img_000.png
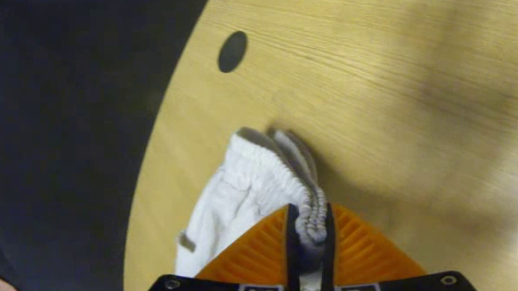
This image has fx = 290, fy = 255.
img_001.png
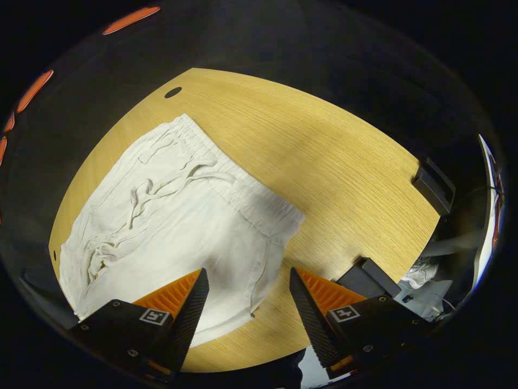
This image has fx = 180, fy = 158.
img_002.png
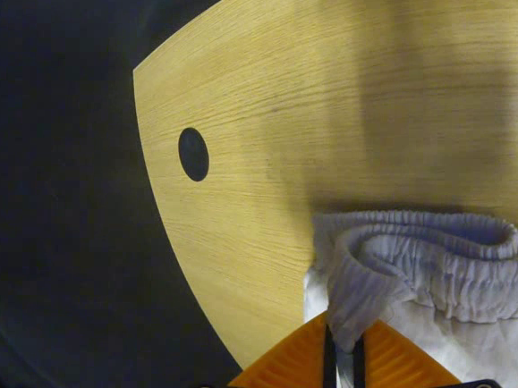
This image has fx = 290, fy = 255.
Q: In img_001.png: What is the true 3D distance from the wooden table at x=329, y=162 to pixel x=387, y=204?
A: Going straight from the wooden table at x=329, y=162 to pixel x=387, y=204 covers 3.8 inches.
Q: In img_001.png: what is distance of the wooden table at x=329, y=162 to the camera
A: The wooden table at x=329, y=162 is at a depth of 7.9 inches.
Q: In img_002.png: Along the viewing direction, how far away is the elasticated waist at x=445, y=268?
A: Looking through the camera, the elasticated waist at x=445, y=268 is about 4.4 inches away.
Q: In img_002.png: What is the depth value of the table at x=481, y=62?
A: In camera coordinates, the table at x=481, y=62 has a depth of 3.6 inches.
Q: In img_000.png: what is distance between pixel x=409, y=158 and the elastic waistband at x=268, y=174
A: Between pixel x=409, y=158 and the elastic waistband at x=268, y=174, the distance is 3.5 inches.
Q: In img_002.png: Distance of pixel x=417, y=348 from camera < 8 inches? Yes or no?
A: yes
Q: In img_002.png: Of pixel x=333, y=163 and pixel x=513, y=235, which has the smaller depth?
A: Of pixel x=333, y=163 and pixel x=513, y=235, the one in front from the camera's view is pixel x=513, y=235.
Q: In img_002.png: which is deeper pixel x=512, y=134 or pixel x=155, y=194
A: Given pixel x=512, y=134 and pixel x=155, y=194, the farther one from the lens is pixel x=155, y=194.
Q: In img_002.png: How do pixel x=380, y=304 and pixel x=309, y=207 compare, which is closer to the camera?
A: When pixel x=380, y=304 and pixel x=309, y=207 are compared by distance to the camera, the closer is pixel x=380, y=304.
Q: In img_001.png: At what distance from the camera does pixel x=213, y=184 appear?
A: The estimated depth of pixel x=213, y=184 from the camera is 8.0 inches.
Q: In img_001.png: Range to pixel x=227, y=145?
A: Pixel x=227, y=145 is at a depth of 9.2 inches.
